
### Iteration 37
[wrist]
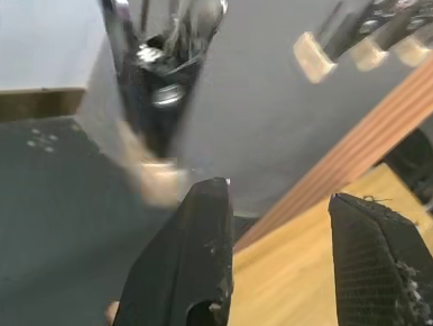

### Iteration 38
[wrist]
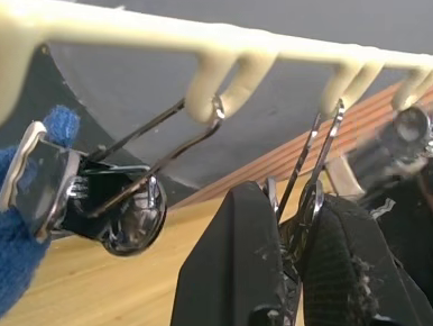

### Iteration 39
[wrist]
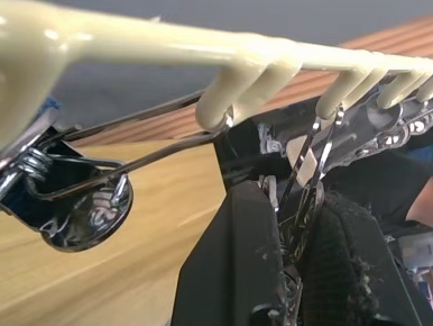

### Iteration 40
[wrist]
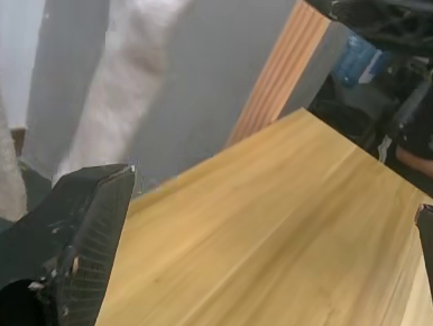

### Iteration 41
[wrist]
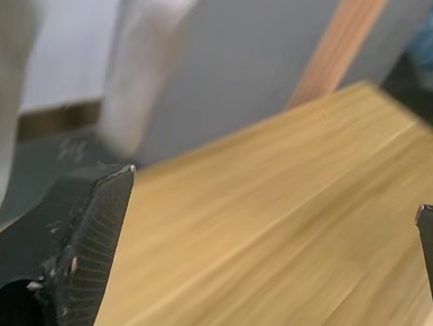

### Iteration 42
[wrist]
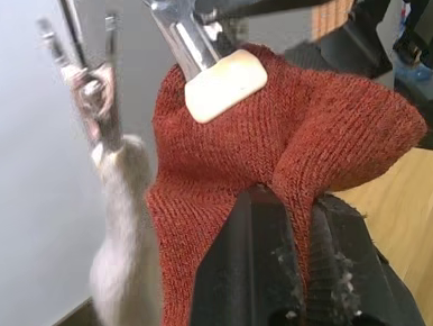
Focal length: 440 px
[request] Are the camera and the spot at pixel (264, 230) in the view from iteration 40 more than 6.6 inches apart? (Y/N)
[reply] Y.
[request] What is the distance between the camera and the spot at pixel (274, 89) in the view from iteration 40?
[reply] The camera depth at the spot at pixel (274, 89) in the view from iteration 40 is 21.6 inches.
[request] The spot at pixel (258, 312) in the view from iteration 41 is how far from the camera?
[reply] Measured from the camera, the spot at pixel (258, 312) in the view from iteration 41 is 12.0 inches away.
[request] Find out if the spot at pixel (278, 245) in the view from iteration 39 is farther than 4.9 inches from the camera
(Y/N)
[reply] N.
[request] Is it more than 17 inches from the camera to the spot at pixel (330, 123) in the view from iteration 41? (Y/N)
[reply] Y.
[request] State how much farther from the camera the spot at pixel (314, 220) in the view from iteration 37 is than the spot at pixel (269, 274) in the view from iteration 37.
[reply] The spot at pixel (314, 220) in the view from iteration 37 is farther from the camera than the spot at pixel (269, 274) in the view from iteration 37 by 2.9 inches.
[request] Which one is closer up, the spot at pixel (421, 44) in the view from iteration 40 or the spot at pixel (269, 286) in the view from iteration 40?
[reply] When the spot at pixel (421, 44) in the view from iteration 40 and the spot at pixel (269, 286) in the view from iteration 40 are compared by distance to the camera, the closer is the spot at pixel (421, 44) in the view from iteration 40.
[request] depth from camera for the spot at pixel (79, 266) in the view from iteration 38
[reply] Along the camera's viewing axis, the spot at pixel (79, 266) in the view from iteration 38 is 13.1 inches out.
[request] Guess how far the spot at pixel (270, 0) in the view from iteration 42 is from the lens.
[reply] The camera is separated from the spot at pixel (270, 0) in the view from iteration 42 by 4.2 inches.
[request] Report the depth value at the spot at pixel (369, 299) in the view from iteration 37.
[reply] The camera depth at the spot at pixel (369, 299) in the view from iteration 37 is 2.8 inches.
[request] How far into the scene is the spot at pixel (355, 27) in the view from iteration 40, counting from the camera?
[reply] The camera's distance to the spot at pixel (355, 27) in the view from iteration 40 comes out to 7.9 inches.
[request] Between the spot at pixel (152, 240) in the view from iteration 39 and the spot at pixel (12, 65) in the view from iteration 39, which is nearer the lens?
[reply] Between the spot at pixel (12, 65) in the view from iteration 39 and the spot at pixel (152, 240) in the view from iteration 39, the one that comes first in depth is the spot at pixel (12, 65) in the view from iteration 39.
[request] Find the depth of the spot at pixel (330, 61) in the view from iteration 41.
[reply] The spot at pixel (330, 61) in the view from iteration 41 lies at roughly 21.7 inches from the camera.
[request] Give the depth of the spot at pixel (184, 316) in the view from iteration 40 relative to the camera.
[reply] The picture puts the spot at pixel (184, 316) in the view from iteration 40 at a depth of 12.3 inches.
